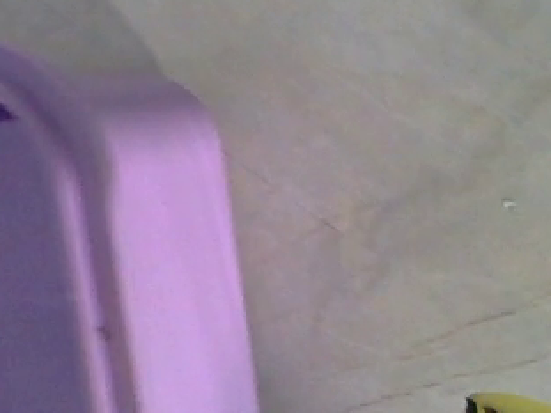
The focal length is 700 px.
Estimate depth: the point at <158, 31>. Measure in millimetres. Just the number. 165
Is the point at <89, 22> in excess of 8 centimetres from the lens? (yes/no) yes
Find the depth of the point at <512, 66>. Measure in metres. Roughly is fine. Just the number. 0.15
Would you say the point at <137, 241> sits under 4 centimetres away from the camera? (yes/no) no
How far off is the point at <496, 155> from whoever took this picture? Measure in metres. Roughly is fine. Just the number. 0.15
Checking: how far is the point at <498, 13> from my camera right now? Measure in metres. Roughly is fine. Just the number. 0.14
